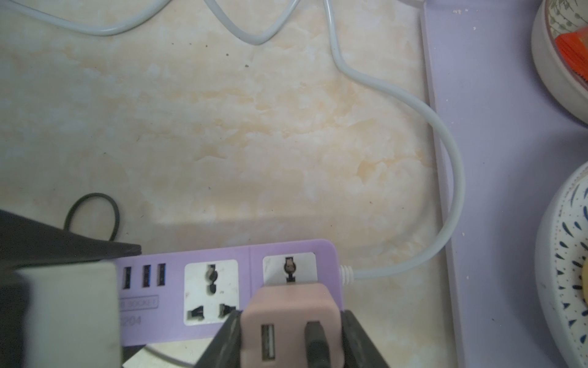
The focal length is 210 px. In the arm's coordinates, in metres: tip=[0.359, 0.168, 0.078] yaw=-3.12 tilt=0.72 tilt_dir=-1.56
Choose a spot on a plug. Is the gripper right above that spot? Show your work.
Plug: at (284, 313)
Spot straight below the gripper: (292, 307)
Gap right in the image ~ -0.003 m
Gap up in the image ~ 0.002 m
Image right, in the arm's axes = (cos(yaw), sin(yaw)) = (cos(-3.12), sin(-3.12)) = (-1.000, -0.022)
Image up, in the arm's axes = (-sin(yaw), cos(yaw)) = (0.022, -1.000)
Move = gap right * image right + gap up * image up = -0.003 * (-1.000, -0.022) + 0.002 * (0.022, -1.000) = (0.003, -0.002) m
Goal = tip + move = (0.359, 0.168) + (0.003, -0.002) = (0.362, 0.166) m
Length of the move = sqrt(0.003**2 + (-0.002)**2) = 0.004 m
Lined up (within 0.02 m)? 0.004 < 0.02, so yes
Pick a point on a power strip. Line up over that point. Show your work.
Power strip: at (180, 290)
Spot straight below the gripper: (292, 307)
Gap right in the image ~ -0.064 m
Gap up in the image ~ 0.002 m
Image right, in the arm's axes = (cos(yaw), sin(yaw)) = (cos(-3.12), sin(-3.12)) = (-1.000, -0.022)
Image up, in the arm's axes = (-sin(yaw), cos(yaw)) = (0.022, -1.000)
Move = gap right * image right + gap up * image up = -0.064 * (-1.000, -0.022) + 0.002 * (0.022, -1.000) = (0.064, -0.001) m
Goal = tip + move = (0.359, 0.168) + (0.064, -0.001) = (0.423, 0.167) m
Length of the move = sqrt(0.064**2 + (-0.001)**2) = 0.064 m
Lined up before moving (within 0.02 m)? 0.064 >= 0.02, so no
